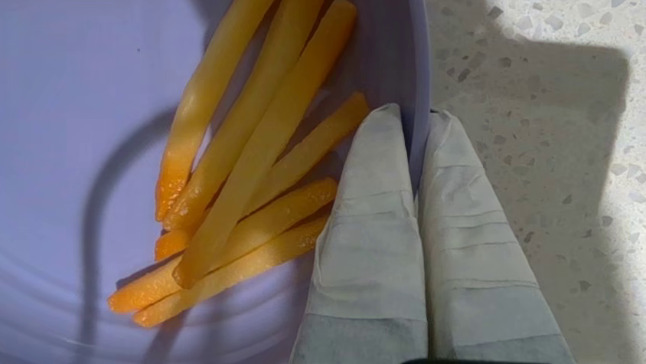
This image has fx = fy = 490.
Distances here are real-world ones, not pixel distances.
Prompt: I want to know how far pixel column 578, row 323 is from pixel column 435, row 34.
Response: 10.2 centimetres

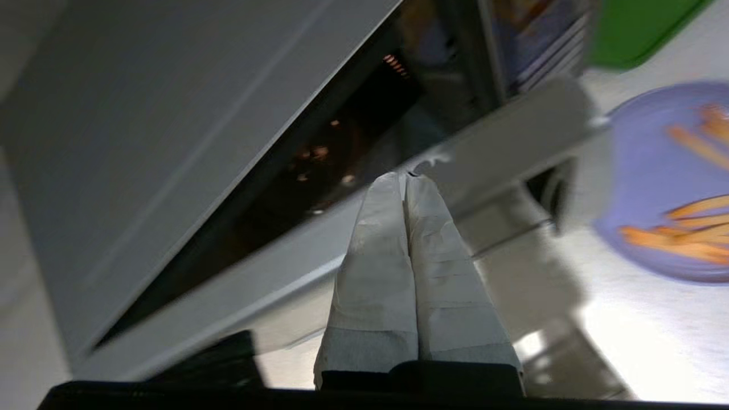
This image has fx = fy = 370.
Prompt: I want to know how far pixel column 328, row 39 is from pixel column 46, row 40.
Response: 36.2 centimetres

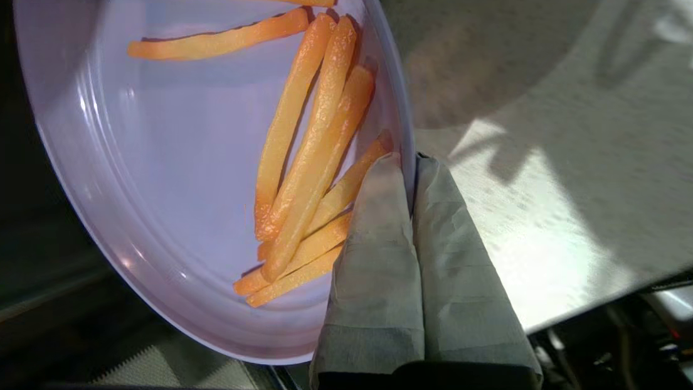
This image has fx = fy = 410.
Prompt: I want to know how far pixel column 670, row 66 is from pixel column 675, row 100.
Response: 1.5 centimetres

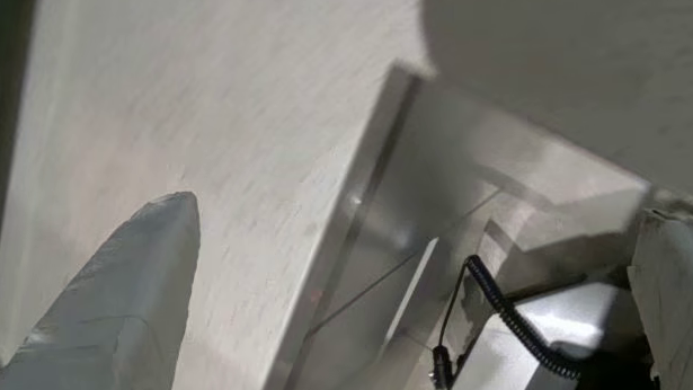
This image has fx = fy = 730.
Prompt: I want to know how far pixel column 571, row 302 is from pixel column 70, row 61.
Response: 71.5 centimetres

